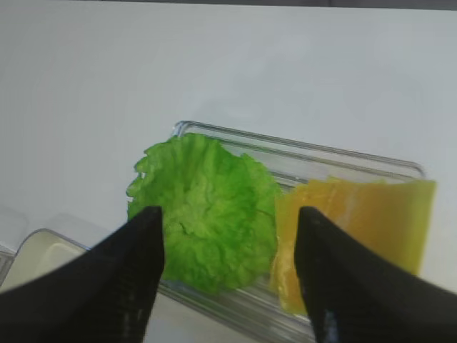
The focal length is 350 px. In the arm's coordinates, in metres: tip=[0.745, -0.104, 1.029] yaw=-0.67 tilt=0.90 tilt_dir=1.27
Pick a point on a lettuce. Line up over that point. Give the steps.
Lettuce: at (207, 221)
Going straight down, the gripper lands at: (324, 284)
Offset right in the picture ≈ -0.081 m
Offset up in the picture ≈ 0.047 m
Picture right, in the arm's axes = (cos(yaw), sin(yaw)) = (cos(-0.67), sin(-0.67)) = (0.784, -0.621)
Picture up, in the arm's axes = (-sin(yaw), cos(yaw)) = (0.621, 0.784)
Move = offset right × picture right + offset up × picture up = -0.081 × (0.784, -0.621) + 0.047 × (0.621, 0.784) = (-0.034, 0.087) m
Goal = tip + move = (0.745, -0.104) + (-0.034, 0.087) = (0.711, -0.017) m
Length of the move = √((-0.034)² + 0.087²) = 0.093 m
Lined up before moving (within 0.02 m)? 0.093 ≥ 0.02, so no
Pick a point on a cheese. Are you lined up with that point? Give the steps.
Cheese: at (357, 221)
Going straight down, the gripper lands at: (324, 284)
Offset right in the picture ≈ 0.035 m
Offset up in the picture ≈ 0.035 m
Picture right, in the arm's axes = (cos(yaw), sin(yaw)) = (cos(-0.67), sin(-0.67)) = (0.784, -0.621)
Picture up, in the arm's axes = (-sin(yaw), cos(yaw)) = (0.621, 0.784)
Move = offset right × picture right + offset up × picture up = 0.035 × (0.784, -0.621) + 0.035 × (0.621, 0.784) = (0.049, 0.006) m
Goal = tip + move = (0.745, -0.104) + (0.049, 0.006) = (0.794, -0.098) m
Length of the move = √(0.049² + 0.006²) = 0.049 m
Lined up (within 0.02 m)? 0.049 ≥ 0.02, so no
